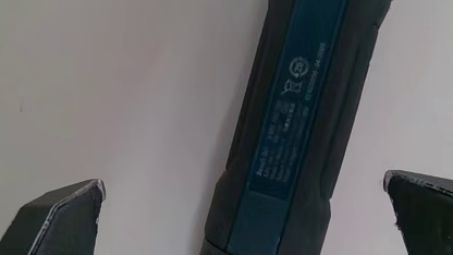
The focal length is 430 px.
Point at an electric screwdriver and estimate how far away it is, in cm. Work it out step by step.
Location: (303, 121)
Edges: (237, 122), (345, 150)
Size in pixels = √((345 − 237)² + (150 − 122)²) = 112 px
Physical size ≈ 3.4 cm
Depth = focal length × physical size ÷ size in pixels = 430 × 3.4 ÷ 112 = 13.1 cm
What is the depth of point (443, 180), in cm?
8.7
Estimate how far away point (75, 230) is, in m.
0.08
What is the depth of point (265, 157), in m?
0.13
